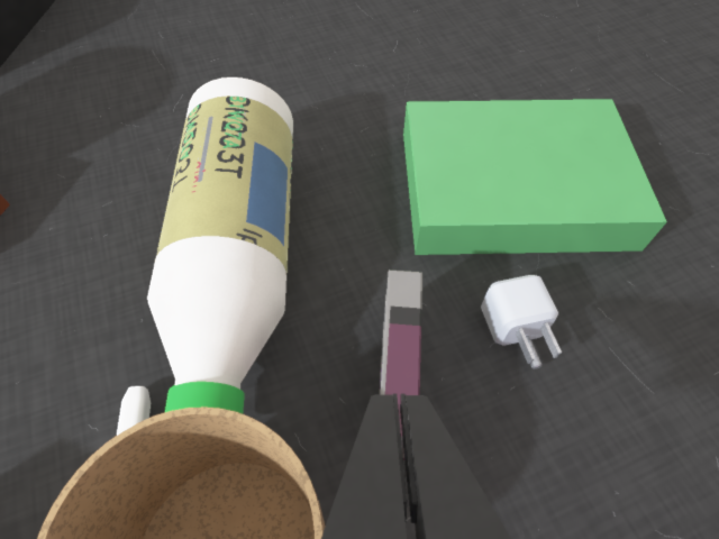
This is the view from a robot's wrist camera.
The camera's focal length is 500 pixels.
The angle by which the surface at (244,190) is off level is 26 degrees.
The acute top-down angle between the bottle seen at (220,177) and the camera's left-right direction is 88 degrees.
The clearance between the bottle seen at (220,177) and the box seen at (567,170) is 67 mm.
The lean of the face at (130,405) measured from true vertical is 90 degrees.
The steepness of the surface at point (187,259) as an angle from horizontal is 13 degrees.
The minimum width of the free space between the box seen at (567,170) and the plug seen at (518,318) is 28 mm.
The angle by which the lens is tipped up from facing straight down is 32 degrees.
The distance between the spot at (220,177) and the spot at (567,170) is 185 mm.
